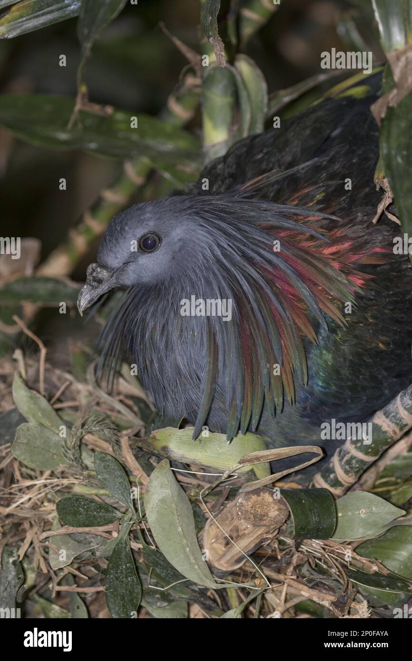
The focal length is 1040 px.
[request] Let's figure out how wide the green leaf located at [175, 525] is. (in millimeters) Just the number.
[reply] 20
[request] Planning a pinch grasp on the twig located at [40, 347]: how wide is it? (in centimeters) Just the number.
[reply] 0.4
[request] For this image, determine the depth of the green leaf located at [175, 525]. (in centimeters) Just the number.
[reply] 48.8
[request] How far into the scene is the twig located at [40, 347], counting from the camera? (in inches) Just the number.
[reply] 24.3
